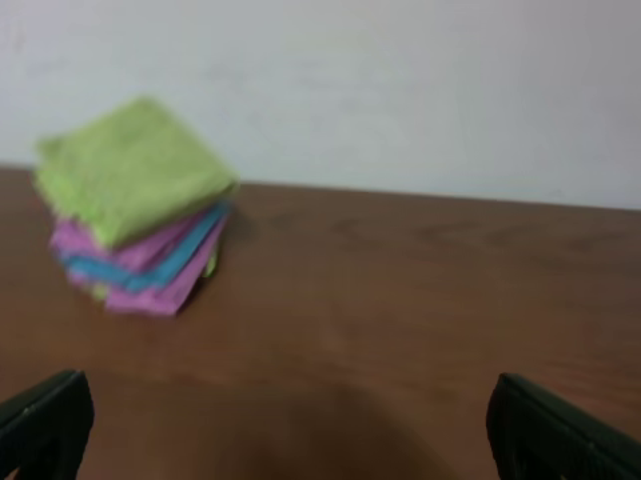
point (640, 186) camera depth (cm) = 68
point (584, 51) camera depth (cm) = 58
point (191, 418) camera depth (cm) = 34
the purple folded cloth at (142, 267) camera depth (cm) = 37
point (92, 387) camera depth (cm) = 35
